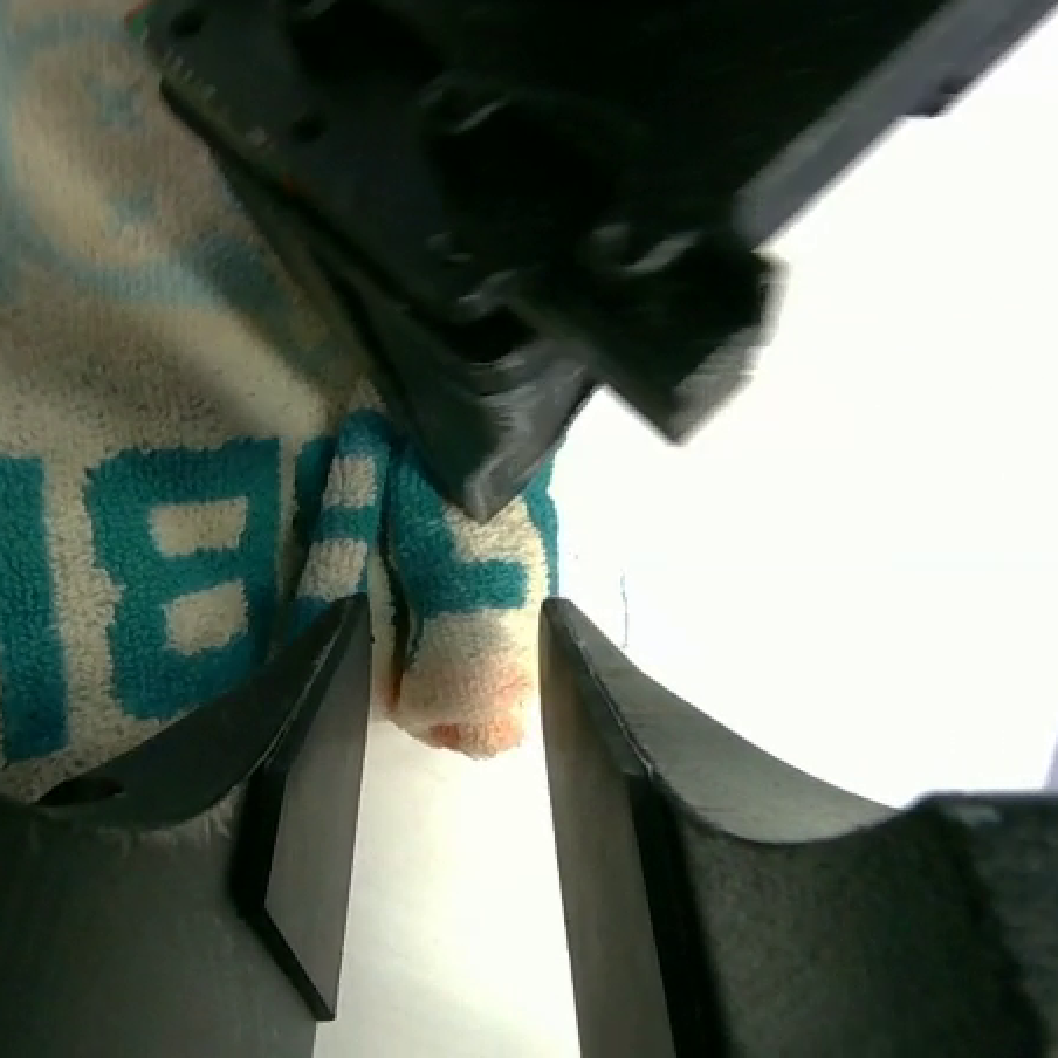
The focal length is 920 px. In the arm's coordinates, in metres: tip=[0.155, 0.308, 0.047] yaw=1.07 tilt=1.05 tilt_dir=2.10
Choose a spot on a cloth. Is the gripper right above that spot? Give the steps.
Cloth: at (38, 459)
Spot straight below the gripper: (319, 597)
Gap right in the picture ~ -0.053 m
Gap up in the picture ~ 0.026 m
Picture right, in the arm's axes = (cos(yaw), sin(yaw)) = (cos(1.07), sin(1.07)) = (0.480, 0.877)
Picture up, in the arm's axes = (-sin(yaw), cos(yaw)) = (-0.877, 0.480)
Move = gap right * picture right + gap up * picture up = -0.053 * (0.480, 0.877) + 0.026 * (-0.877, 0.480) = (-0.048, -0.034) m
Goal = tip + move = (0.155, 0.308) + (-0.048, -0.034) = (0.107, 0.274) m
Distance to move = sqrt((-0.048)**2 + (-0.034)**2) = 0.059 m
Lined up (within 0.02 m)? 0.059 >= 0.02, so no
